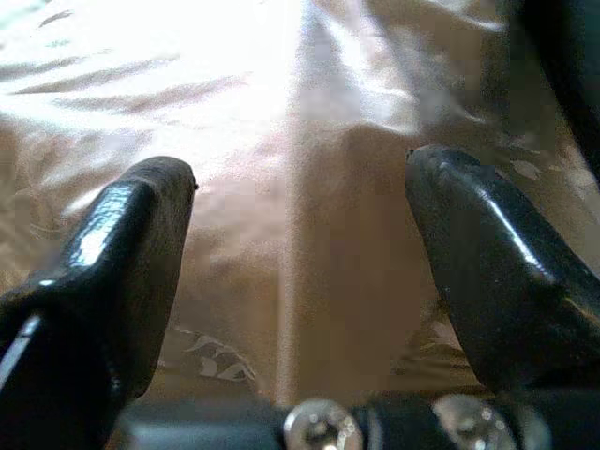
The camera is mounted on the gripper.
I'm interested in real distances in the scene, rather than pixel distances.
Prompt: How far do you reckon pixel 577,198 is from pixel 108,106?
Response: Roughly 0.355 meters in a straight line.

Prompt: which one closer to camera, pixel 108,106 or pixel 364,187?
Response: Pixel 364,187 is closer.

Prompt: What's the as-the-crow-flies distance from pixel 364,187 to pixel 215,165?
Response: 0.070 meters

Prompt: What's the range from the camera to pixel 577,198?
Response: About 0.310 meters from the camera.

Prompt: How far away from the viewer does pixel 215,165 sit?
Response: Depth: 0.178 meters.

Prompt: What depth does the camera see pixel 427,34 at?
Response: I'd say 0.219 meters.

